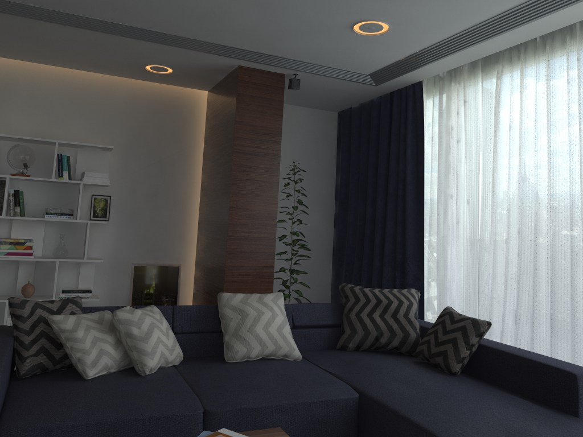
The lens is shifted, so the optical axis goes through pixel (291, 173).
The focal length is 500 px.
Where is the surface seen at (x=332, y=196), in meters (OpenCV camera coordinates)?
(0.49, 0.27, 5.97)

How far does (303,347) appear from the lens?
3.44 metres

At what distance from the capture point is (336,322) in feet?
11.8

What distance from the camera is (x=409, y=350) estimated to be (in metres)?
3.39

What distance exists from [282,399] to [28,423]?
1.11 metres

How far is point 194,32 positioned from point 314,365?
2496 millimetres

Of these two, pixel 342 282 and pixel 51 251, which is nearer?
pixel 51 251

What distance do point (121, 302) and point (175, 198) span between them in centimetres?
117

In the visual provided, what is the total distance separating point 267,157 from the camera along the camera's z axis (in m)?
4.53

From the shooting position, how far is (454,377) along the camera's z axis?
290 centimetres

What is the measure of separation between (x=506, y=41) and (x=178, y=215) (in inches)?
138

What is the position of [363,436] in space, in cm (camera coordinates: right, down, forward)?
(37, 136, 260)

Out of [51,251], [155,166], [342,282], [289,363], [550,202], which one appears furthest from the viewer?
[342,282]

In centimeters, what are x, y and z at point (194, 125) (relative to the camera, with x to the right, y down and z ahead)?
(-105, -52, 546)

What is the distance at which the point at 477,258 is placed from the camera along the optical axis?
156 inches

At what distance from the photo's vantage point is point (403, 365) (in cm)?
307

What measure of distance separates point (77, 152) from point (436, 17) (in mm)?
3578

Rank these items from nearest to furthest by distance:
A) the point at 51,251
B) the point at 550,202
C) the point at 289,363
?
the point at 289,363 < the point at 550,202 < the point at 51,251

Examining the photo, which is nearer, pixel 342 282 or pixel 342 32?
pixel 342 32

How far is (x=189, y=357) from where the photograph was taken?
10.2 feet

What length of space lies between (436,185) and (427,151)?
339 millimetres

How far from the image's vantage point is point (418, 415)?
232cm

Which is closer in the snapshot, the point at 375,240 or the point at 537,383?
the point at 537,383
